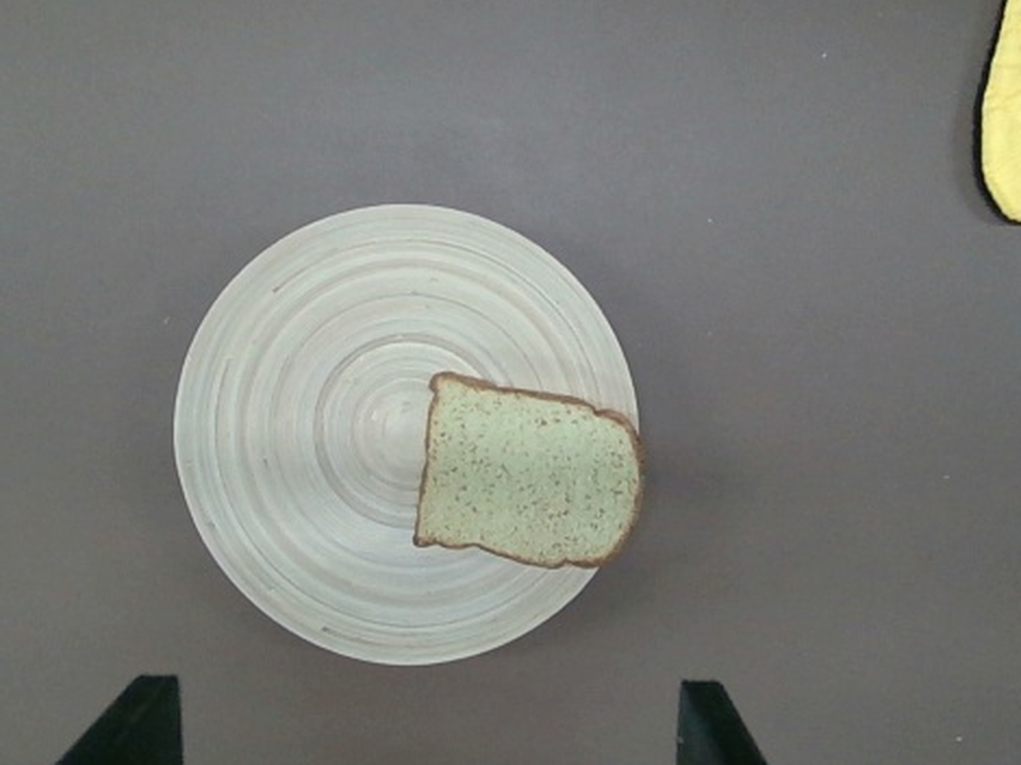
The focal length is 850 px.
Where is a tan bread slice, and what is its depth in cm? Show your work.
Pixel: (531, 477)
Edge pixels: (426, 457), (642, 495)
Size in the image = √((642 - 426)² + (495 - 457)²) = 219 px
Actual size ≈ 14.0 cm
Distance = focal length × actual size / size in the image = 850 × 14.0 / 219 = 54.3 cm
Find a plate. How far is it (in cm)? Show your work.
Pixel: (303, 396)
Edge pixels: (337, 650), (461, 211)
Size in the image = √((461 - 337)² + (650 - 211)²) = 456 px
Actual size ≈ 30.6 cm
Distance = focal length × actual size / size in the image = 850 × 30.6 / 456 = 57.0 cm
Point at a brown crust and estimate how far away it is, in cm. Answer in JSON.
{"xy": [472, 381], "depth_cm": 54.8}
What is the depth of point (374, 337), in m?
0.558
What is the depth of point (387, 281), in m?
0.548
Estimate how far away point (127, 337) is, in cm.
57.7
